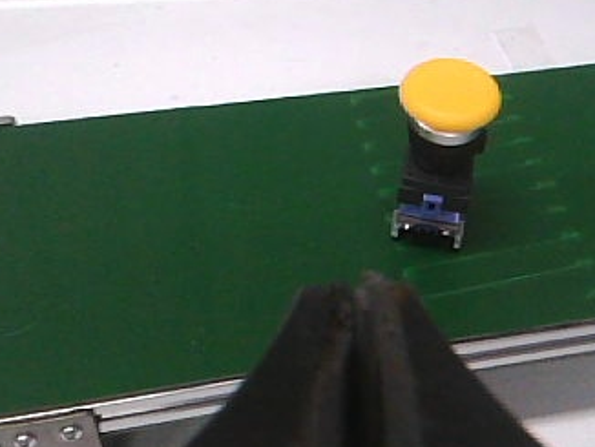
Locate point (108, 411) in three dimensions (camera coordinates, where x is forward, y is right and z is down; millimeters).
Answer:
(335, -67, 67)

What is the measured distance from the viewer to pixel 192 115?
1.396ft

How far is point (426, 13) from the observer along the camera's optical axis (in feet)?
1.944

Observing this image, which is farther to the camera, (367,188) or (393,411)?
(367,188)

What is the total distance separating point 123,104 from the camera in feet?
1.747

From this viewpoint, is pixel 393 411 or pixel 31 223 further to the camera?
pixel 31 223

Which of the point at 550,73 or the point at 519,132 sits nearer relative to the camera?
the point at 519,132

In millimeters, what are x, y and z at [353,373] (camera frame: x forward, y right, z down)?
(107, 7, 17)

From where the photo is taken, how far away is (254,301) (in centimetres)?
35.8

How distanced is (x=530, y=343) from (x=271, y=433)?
0.287m

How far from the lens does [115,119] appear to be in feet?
1.392

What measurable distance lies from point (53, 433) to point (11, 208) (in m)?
0.102

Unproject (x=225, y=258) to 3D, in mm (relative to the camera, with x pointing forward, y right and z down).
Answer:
(372, -29, 14)

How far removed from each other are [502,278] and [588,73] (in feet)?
0.477

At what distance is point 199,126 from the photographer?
421mm

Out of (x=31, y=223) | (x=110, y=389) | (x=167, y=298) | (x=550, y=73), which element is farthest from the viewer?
(x=550, y=73)

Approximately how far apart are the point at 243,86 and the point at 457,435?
0.475 metres

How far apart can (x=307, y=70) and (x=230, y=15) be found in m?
0.075

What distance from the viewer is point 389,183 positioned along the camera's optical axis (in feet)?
1.308

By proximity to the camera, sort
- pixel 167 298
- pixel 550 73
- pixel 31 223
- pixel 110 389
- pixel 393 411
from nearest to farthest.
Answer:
1. pixel 393 411
2. pixel 110 389
3. pixel 167 298
4. pixel 31 223
5. pixel 550 73

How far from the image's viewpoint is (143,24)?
0.580m

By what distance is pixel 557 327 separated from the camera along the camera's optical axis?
0.351 metres

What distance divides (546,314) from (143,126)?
0.200m
